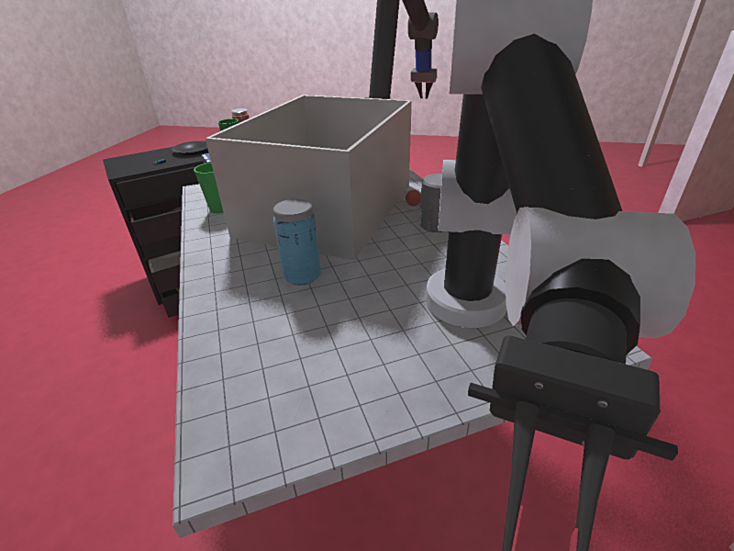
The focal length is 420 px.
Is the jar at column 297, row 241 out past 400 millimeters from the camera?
yes
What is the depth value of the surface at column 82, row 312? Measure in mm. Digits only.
1937
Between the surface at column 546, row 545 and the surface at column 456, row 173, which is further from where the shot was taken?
surface at column 546, row 545
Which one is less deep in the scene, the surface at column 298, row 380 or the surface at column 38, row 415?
surface at column 298, row 380
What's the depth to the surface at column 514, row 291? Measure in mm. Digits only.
364
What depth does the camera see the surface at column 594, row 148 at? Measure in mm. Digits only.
341
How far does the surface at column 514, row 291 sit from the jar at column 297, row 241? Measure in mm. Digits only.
433
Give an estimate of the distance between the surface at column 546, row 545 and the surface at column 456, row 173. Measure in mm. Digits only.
1046
